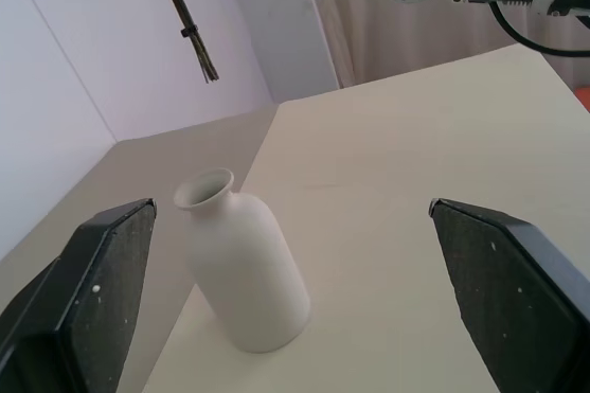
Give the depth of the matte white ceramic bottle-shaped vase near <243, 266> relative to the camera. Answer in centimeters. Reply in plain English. Measured from the camera, the matte white ceramic bottle-shaped vase near <243, 266> is 33.1 cm away.
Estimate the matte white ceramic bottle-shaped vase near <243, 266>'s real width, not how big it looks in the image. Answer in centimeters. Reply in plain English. A gripper closing on the matte white ceramic bottle-shaped vase near <243, 266> needs an opening of about 8.0 cm.
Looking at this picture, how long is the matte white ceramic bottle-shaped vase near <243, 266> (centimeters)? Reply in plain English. Measured along its longest side, the matte white ceramic bottle-shaped vase near <243, 266> is about 16.1 cm.
